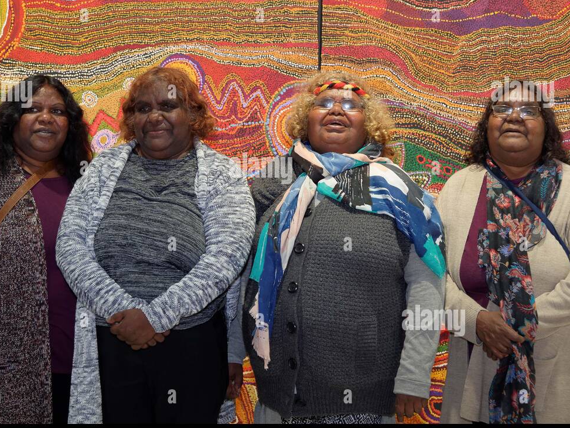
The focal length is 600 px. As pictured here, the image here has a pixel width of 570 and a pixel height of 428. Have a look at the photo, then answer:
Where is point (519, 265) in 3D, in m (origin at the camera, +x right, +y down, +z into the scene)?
(0.91, 0.20, 2.37)

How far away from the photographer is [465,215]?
8.24 feet

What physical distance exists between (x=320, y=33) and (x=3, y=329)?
215 centimetres

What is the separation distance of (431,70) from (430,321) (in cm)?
162

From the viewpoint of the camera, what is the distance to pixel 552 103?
10.4 ft

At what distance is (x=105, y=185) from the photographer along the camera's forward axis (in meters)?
2.30

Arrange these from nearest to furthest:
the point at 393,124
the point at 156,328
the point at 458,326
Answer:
the point at 156,328 → the point at 458,326 → the point at 393,124

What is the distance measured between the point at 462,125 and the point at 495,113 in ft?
1.94

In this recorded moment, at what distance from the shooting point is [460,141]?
3218mm

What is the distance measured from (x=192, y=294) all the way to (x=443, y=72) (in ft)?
6.37

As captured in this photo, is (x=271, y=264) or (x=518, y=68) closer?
(x=271, y=264)

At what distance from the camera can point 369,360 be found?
211 centimetres

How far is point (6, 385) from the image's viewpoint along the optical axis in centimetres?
231

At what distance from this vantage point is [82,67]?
3265 millimetres

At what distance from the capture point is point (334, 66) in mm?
3246

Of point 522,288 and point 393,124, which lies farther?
point 393,124

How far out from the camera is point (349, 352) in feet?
6.87

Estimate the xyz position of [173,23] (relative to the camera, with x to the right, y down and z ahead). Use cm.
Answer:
(-62, -106, 327)

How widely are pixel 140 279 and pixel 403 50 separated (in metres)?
1.94

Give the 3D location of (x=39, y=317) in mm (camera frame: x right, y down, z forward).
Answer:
(-967, 407, 2329)

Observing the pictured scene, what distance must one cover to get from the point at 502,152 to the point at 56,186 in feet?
6.34

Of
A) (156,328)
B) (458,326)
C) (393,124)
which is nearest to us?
(156,328)
